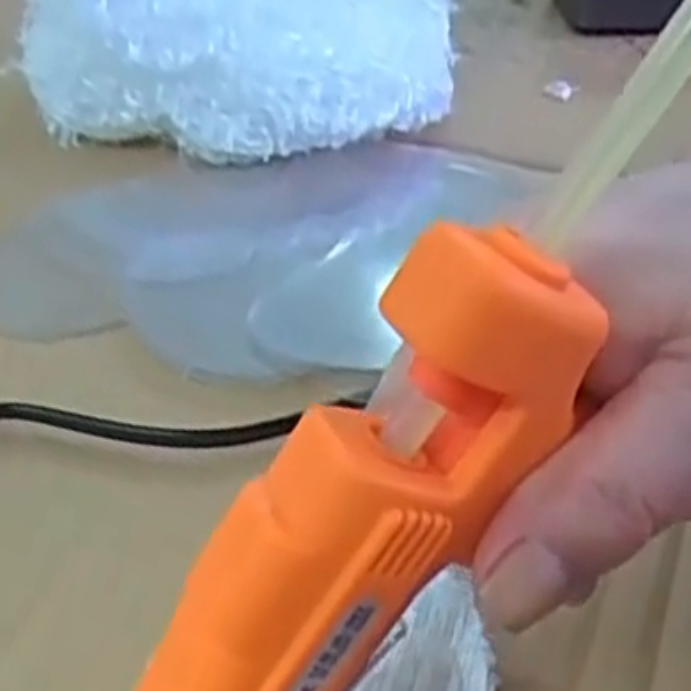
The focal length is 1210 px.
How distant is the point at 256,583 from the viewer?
0.189 metres

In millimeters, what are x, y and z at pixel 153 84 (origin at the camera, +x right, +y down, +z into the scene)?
(-70, -94, 442)

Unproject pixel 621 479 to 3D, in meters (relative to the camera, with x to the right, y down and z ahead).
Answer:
(0.046, 0.022, 0.199)

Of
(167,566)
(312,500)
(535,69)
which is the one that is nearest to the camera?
(312,500)

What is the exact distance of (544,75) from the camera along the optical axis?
53.2 centimetres

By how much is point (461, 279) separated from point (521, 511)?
4.6 centimetres

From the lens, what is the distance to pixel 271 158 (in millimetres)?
443

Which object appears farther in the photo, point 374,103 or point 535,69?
point 535,69

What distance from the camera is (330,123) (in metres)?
0.437

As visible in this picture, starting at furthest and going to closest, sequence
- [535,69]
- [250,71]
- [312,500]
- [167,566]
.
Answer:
[535,69] → [250,71] → [167,566] → [312,500]

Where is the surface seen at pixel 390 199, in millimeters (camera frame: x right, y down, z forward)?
(17, -54, 454)

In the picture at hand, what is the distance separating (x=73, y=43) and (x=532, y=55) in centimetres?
21.1

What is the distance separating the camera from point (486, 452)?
0.195 m

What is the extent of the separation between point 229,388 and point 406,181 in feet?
0.482

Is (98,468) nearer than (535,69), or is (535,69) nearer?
(98,468)

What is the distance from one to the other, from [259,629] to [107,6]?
0.986 feet

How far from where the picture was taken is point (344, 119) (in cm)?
43.6

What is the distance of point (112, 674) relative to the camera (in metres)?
0.268

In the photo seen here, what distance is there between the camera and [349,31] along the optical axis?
449 millimetres

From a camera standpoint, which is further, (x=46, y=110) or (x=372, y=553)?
(x=46, y=110)

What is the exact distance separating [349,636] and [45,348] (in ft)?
0.639

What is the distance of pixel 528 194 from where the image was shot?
45.5 centimetres

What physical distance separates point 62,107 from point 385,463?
311 millimetres
